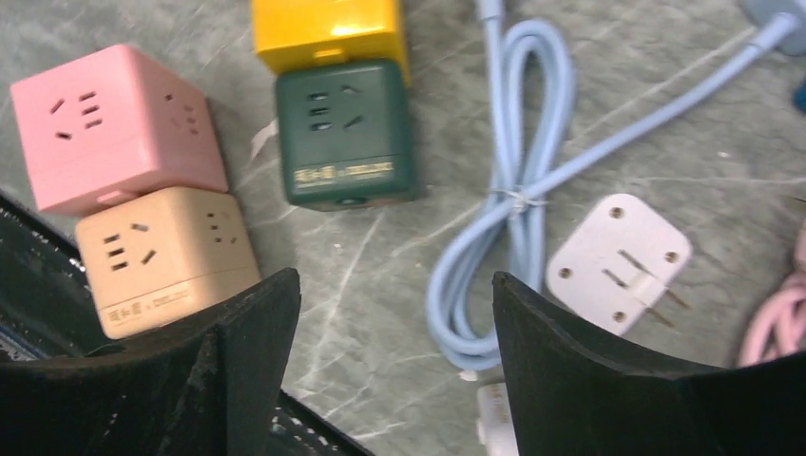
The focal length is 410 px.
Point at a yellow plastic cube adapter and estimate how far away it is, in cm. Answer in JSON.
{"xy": [312, 32], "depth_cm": 16.2}
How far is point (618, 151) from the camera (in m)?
0.22
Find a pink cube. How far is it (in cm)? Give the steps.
Position in the image: (119, 135)
Edge pixels: (100, 51), (132, 199)
Size in the image = √((132 − 100)² + (199 − 51)²) = 151 px
Real size ≈ 6.4 cm
Distance from the camera = focal length × real size ÷ size in the image = 410 × 6.4 ÷ 151 = 17.4 cm
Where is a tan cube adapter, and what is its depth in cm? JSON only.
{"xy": [163, 244], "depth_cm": 17.9}
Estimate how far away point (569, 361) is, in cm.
7.7
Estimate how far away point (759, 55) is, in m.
0.20
